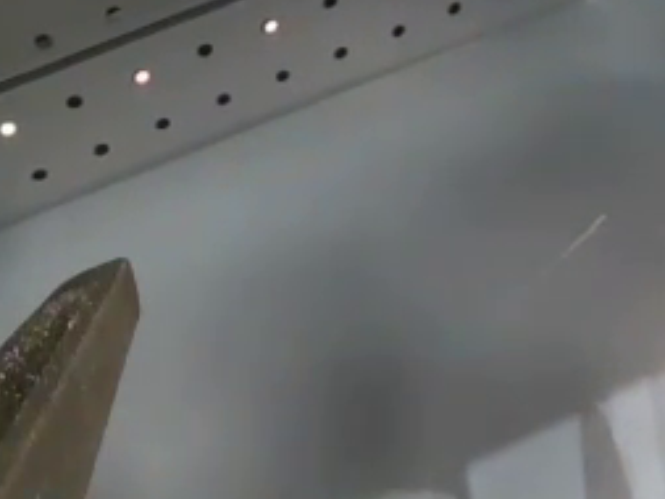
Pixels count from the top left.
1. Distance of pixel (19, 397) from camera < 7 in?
yes
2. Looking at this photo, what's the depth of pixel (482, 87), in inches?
around 13.7 in
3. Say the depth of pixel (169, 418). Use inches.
around 10.9 in
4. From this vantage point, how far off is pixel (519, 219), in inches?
around 12.0 in
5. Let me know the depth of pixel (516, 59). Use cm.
around 35.5 cm
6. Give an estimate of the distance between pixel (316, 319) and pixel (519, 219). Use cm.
around 7.9 cm
